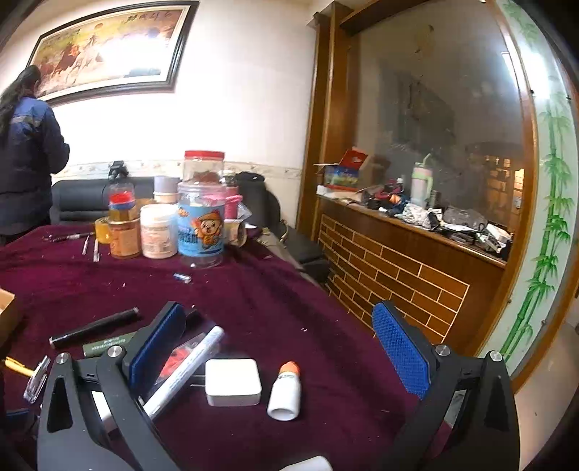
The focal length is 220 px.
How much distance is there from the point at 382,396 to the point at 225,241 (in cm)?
44.1

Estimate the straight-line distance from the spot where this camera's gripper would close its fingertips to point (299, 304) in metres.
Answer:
0.20

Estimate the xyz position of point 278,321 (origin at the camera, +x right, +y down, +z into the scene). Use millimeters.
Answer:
(0, 119, 301)

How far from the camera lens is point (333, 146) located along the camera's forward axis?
1349mm

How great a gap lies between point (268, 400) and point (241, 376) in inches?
1.45

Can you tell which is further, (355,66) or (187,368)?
(355,66)

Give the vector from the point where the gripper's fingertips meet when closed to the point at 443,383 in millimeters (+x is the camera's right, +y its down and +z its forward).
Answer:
(52, 10, -85)

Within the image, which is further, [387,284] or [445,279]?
[387,284]

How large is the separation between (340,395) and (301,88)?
199.7 centimetres

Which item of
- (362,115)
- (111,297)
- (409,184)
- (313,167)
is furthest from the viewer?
(313,167)

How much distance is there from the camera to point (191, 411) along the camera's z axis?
0.482ft

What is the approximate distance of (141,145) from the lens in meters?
1.35

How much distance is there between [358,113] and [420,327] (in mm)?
1296

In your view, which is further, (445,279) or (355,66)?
(355,66)

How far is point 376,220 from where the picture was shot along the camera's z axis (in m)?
0.88

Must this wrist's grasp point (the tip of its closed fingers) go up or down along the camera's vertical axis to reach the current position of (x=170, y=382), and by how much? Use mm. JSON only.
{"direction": "down", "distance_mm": 97}

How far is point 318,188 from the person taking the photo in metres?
1.39

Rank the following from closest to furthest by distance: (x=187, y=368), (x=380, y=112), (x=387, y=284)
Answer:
(x=187, y=368)
(x=387, y=284)
(x=380, y=112)

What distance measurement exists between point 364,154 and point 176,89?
143.6 centimetres

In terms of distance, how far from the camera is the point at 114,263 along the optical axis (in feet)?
1.22

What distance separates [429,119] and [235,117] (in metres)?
1.34

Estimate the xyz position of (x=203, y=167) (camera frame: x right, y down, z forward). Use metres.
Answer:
(-0.140, -0.131, 0.389)

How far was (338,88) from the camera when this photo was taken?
4.036 ft

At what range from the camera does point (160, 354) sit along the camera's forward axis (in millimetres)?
76

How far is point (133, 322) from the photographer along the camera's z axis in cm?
23.9

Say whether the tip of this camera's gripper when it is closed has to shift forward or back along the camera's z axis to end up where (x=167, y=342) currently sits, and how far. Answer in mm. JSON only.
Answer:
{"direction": "back", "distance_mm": 46}

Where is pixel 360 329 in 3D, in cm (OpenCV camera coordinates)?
(11.2, 12.7, 27.3)
